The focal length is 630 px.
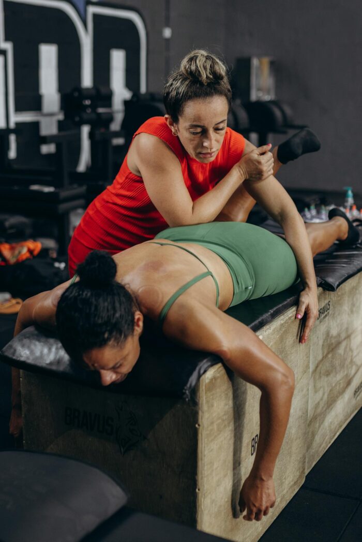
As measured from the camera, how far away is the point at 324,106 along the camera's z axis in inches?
295

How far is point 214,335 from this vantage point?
1417 millimetres

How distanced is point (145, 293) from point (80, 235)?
0.80m

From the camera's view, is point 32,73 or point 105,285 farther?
point 32,73

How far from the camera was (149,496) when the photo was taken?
4.96 ft

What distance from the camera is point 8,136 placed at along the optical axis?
473 cm

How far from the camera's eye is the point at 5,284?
12.0 ft

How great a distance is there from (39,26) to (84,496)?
5.02m

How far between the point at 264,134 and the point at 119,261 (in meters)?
4.98

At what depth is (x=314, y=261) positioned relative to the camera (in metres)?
2.33

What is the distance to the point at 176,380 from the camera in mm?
1369

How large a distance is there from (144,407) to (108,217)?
0.83 metres

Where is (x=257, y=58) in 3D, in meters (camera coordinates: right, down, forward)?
(0.89, -2.47, 7.30)

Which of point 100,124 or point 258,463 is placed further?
point 100,124

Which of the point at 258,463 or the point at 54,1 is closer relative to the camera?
the point at 258,463

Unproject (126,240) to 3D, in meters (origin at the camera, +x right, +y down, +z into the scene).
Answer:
(-0.18, -0.10, 2.12)

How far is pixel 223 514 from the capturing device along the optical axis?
156 cm

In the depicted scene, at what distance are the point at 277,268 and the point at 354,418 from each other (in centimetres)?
90

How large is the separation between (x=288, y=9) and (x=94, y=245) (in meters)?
6.25

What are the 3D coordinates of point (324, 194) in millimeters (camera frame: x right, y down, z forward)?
(1667, -892, 7340)

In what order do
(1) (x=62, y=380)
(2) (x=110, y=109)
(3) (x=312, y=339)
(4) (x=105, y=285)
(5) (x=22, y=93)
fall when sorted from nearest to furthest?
(4) (x=105, y=285) < (1) (x=62, y=380) < (3) (x=312, y=339) < (5) (x=22, y=93) < (2) (x=110, y=109)

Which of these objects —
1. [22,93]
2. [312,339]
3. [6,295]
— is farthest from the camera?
[22,93]

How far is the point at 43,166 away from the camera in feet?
18.8
